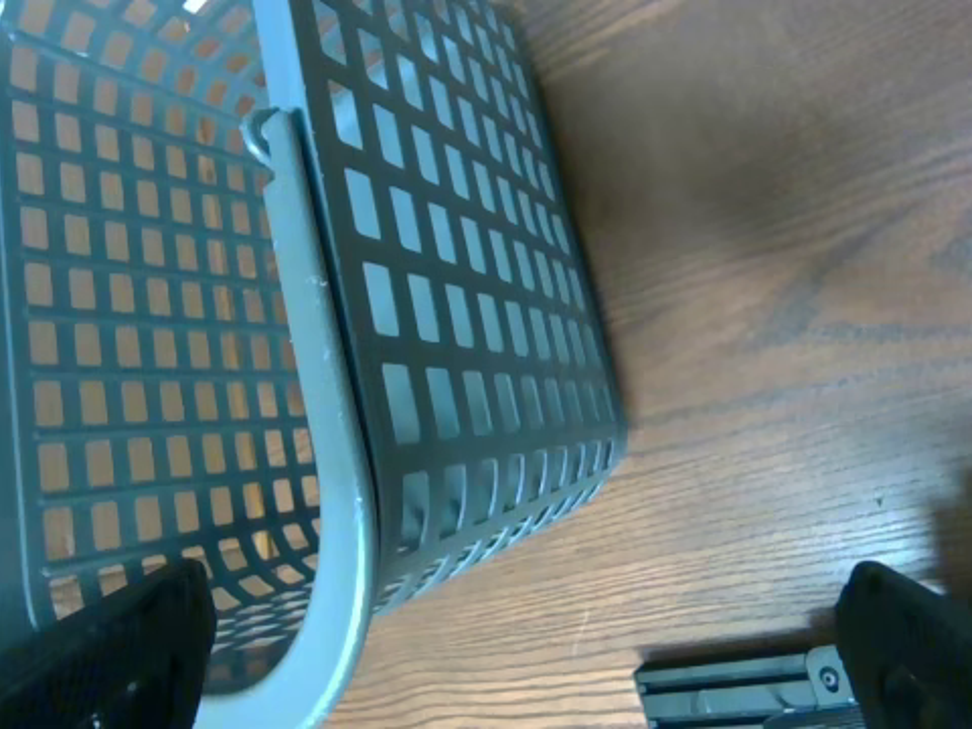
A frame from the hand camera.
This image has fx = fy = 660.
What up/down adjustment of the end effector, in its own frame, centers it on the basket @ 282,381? 15 cm down.
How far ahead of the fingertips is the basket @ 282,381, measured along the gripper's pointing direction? About 36 cm.
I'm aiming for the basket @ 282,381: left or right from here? Left.
